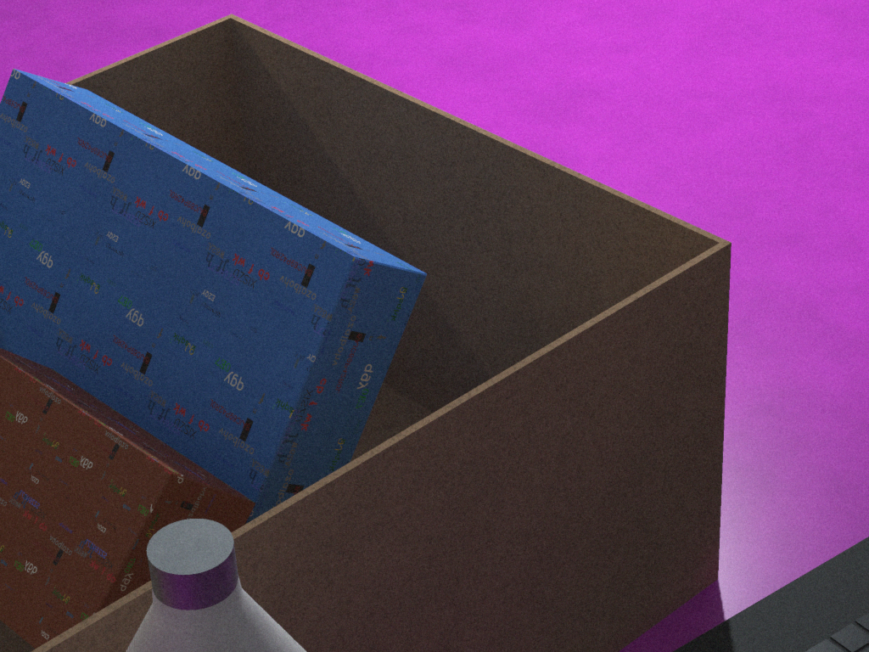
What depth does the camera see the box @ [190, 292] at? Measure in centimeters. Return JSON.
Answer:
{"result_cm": 103.5}
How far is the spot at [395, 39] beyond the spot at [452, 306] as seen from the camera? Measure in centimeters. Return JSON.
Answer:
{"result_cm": 51.2}
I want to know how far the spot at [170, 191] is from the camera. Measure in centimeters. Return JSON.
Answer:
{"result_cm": 105.4}
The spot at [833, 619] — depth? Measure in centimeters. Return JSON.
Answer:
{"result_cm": 110.4}
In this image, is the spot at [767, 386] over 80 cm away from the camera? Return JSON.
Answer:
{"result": true}
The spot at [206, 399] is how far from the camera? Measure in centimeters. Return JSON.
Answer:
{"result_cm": 101.8}
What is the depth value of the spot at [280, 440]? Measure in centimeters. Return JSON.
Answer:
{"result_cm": 98.4}
